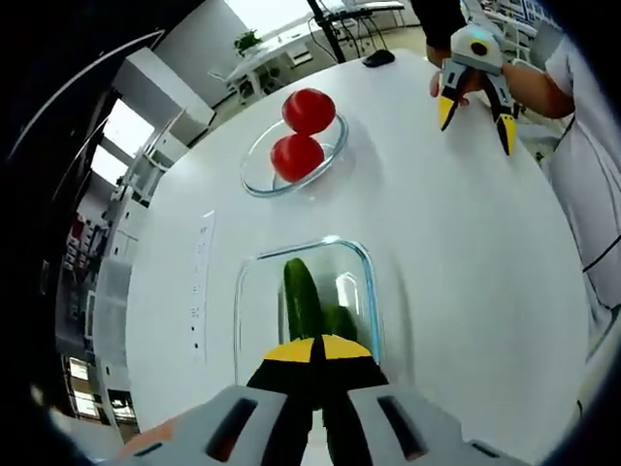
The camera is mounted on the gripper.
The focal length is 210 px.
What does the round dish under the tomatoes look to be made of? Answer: Clear glass or plastic
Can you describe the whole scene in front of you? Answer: A white table holds a clear round dish with two red tomatoes and a clear rectangular container with green cucumbers in it. My gripper is over the rectangular container, and a person at the right is holding another gripper with yellow tips. Behind the table is a bright office with desks, windows and a green plant.
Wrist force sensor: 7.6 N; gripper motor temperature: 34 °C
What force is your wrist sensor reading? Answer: My wrist force sensor reads 7.6 N.
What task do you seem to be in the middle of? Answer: Handling vegetables in a container
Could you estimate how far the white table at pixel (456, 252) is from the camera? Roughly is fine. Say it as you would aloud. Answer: eighteen centimetres
